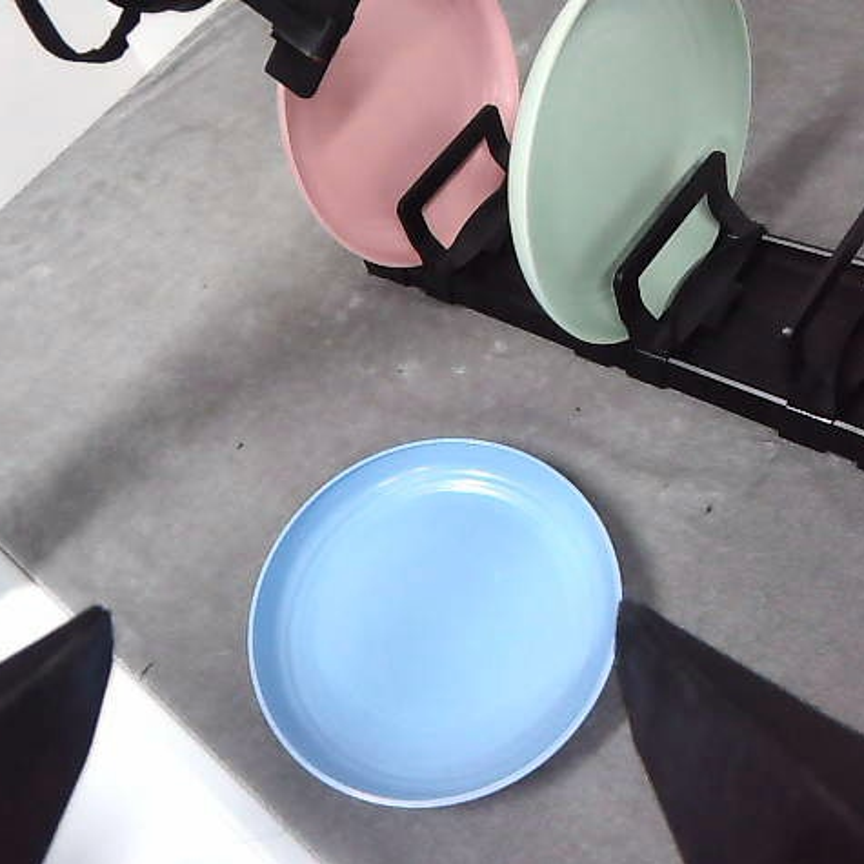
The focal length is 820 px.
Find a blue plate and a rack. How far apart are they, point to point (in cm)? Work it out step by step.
Blue plate: pixel (432, 622), depth ≈ 43.6 cm
Rack: pixel (799, 337), depth ≈ 38.9 cm
Gap across the image ≈ 22.4 cm
Depth gap = 43.6 − 38.9 = 4.7 cm
Total distance = √(gap across the image² + depth gap²) = √(22.4² + 4.7²) = 22.9 cm
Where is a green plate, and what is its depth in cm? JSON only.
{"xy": [637, 82], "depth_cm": 42.9}
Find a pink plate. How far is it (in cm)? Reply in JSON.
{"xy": [419, 64], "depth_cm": 55.4}
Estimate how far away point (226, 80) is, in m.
0.860
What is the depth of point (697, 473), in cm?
44.0
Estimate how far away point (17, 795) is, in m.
0.095
